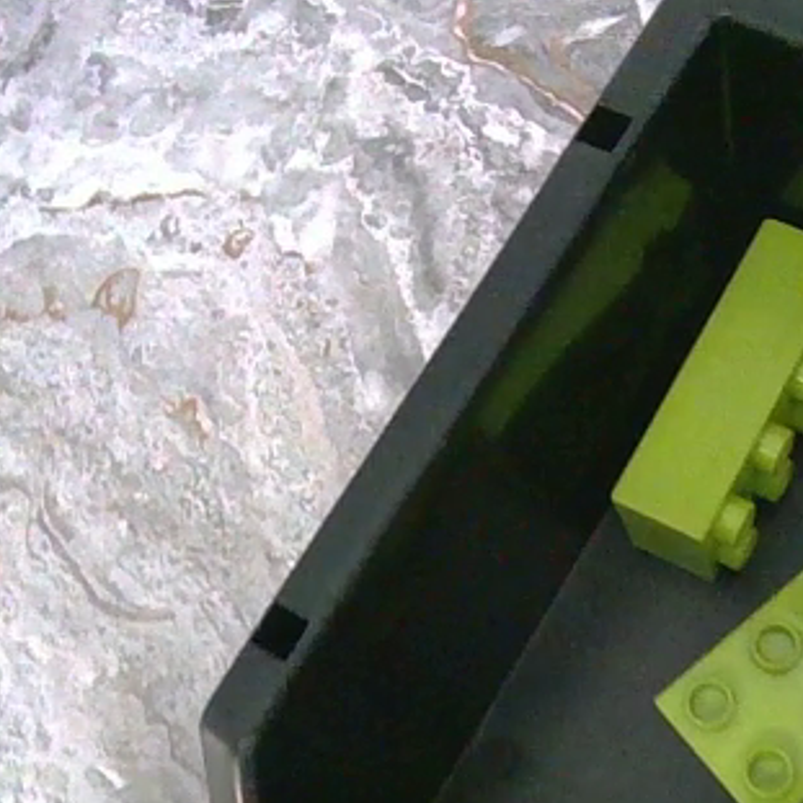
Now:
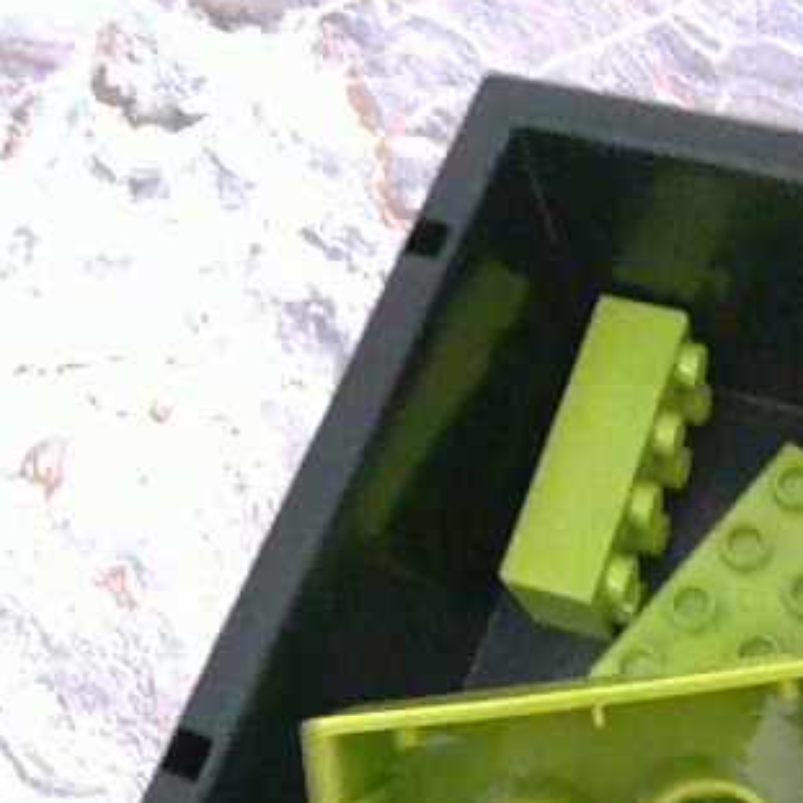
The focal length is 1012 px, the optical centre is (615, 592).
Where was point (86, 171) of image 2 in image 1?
[162, 0]
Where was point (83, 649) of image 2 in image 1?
[154, 478]
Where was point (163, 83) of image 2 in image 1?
out of view
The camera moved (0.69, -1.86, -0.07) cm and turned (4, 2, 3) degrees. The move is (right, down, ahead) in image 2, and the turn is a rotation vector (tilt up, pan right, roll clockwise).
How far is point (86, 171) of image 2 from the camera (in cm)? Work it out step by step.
In image 1: (162, 0)
Lens distortion: too large to triangulate
Depth ≈ 28.5 cm
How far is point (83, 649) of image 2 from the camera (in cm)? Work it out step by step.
In image 1: (154, 478)
Lens distortion: small
Corrected for the turn = (154, 478) rotated by (-4, -2, -3) degrees = (109, 573)
Shift in y = 573 − 649 = -76 px
Pixels from centre = 573 − 592 = -19 px
Depth = (focal length × move down − pixels from centre × move ahead) / shift = (1012 × (-1.86) − (-19) × (-0.07)) / (-76) = (-1882.32 − 1.33) / (-76) = -1883.65 / (-76) = 24.8 cm
